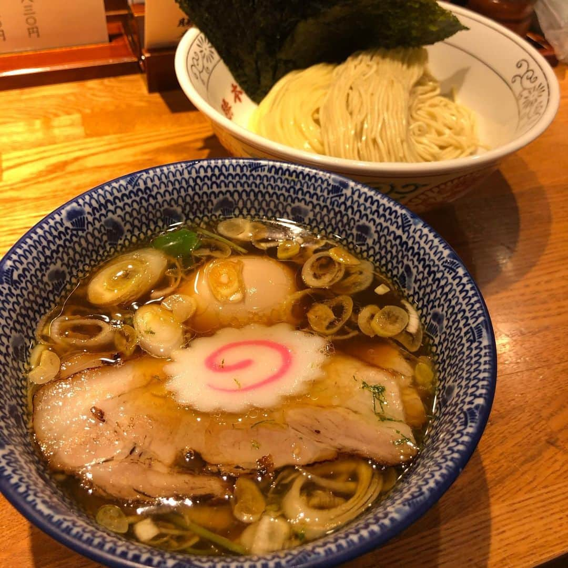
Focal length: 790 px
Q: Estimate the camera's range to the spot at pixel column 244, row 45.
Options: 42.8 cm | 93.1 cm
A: 42.8 cm
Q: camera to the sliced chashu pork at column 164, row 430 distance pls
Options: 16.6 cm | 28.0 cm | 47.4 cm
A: 28.0 cm
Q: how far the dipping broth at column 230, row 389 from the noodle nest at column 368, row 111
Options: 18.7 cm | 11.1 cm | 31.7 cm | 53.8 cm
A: 18.7 cm
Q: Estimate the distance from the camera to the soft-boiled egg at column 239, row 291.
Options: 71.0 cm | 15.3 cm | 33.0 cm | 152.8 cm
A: 33.0 cm
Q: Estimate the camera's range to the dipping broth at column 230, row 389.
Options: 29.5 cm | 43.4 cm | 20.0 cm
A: 29.5 cm
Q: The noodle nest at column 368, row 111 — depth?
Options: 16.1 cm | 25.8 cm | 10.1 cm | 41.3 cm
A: 41.3 cm
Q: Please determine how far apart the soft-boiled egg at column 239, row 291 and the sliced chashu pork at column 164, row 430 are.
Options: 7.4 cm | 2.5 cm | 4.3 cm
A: 7.4 cm
